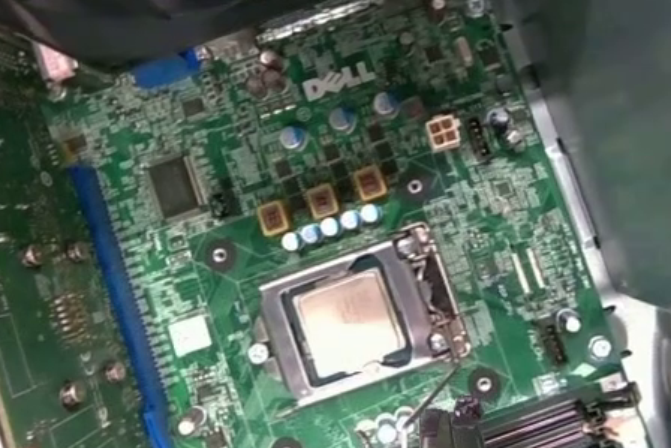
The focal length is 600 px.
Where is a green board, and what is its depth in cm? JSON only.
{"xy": [492, 210], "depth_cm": 21.6}
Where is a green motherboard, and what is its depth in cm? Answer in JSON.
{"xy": [339, 225], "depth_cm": 21.1}
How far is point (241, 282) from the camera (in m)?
0.215
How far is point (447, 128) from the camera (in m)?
0.212
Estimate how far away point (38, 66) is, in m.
0.207
